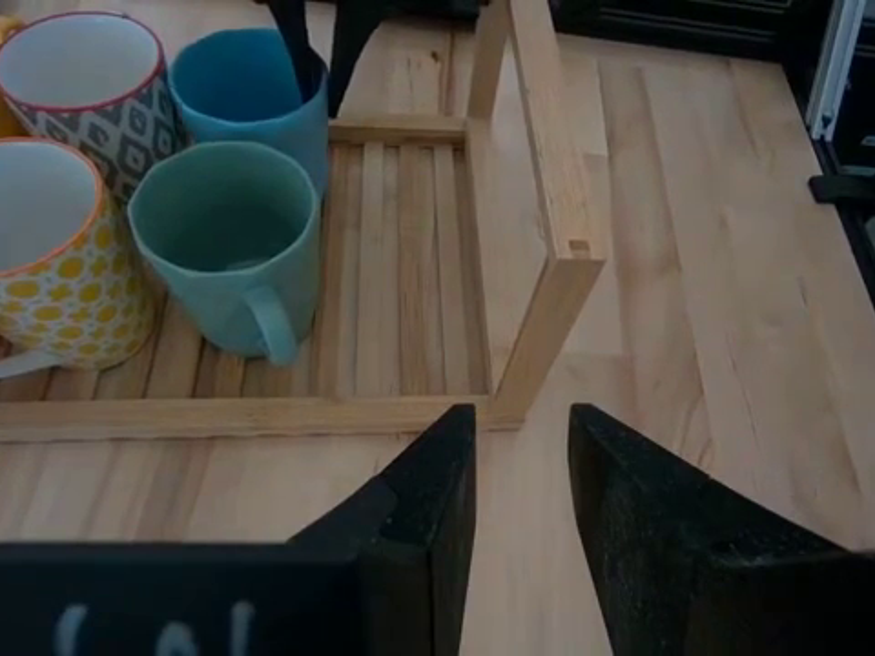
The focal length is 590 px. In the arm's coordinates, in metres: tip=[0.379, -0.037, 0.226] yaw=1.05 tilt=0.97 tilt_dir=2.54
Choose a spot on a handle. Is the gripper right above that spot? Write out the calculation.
Handle: at (265, 303)
Going straight down, the gripper lands at: (447, 637)
Error right in the image ≈ -0.096 m
Error up in the image ≈ 0.128 m
Image right, in the arm's axes = (cos(yaw), sin(yaw)) = (cos(1.05), sin(1.05)) = (0.498, 0.867)
Image up, in the arm's axes = (-sin(yaw), cos(yaw)) = (-0.867, 0.498)
Move = error right × image right + error up × image up = -0.096 × (0.498, 0.867) + 0.128 × (-0.867, 0.498) = (-0.159, -0.019) m
Target = tip + move = (0.379, -0.037) + (-0.159, -0.019) = (0.220, -0.056) m
Length of the move = √((-0.159)² + (-0.019)²) = 0.160 m
Lined up (within 0.02 m)? 0.160 ≥ 0.02, so no
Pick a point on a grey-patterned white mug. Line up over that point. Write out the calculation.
Grey-patterned white mug: at (79, 70)
Going straight down, the gripper lands at: (447, 637)
Error right in the image ≈ -0.215 m
Error up in the image ≈ 0.252 m
Image right, in the arm's axes = (cos(yaw), sin(yaw)) = (cos(1.05), sin(1.05)) = (0.498, 0.867)
Image up, in the arm's axes = (-sin(yaw), cos(yaw)) = (-0.867, 0.498)
Move = error right × image right + error up × image up = -0.215 × (0.498, 0.867) + 0.252 × (-0.867, 0.498) = (-0.326, -0.061) m
Target = tip + move = (0.379, -0.037) + (-0.326, -0.061) = (0.053, -0.098) m
Length of the move = √((-0.326)² + (-0.061)²) = 0.332 m
Already lined up (within 0.02 m)? 0.332 ≥ 0.02, so no
